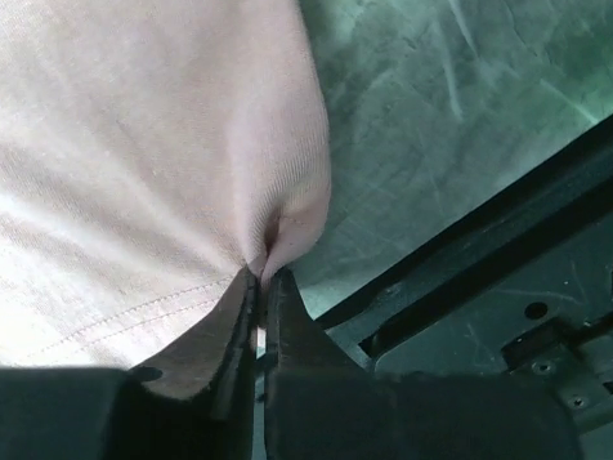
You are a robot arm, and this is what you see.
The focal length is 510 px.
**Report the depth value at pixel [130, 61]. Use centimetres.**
11.8 centimetres

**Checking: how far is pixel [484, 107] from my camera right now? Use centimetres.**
12.1 centimetres

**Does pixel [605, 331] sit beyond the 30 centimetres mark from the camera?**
nope

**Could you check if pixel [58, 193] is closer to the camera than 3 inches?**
nope

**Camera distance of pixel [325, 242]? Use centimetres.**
14.2 centimetres

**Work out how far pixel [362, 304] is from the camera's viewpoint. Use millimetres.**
153 millimetres

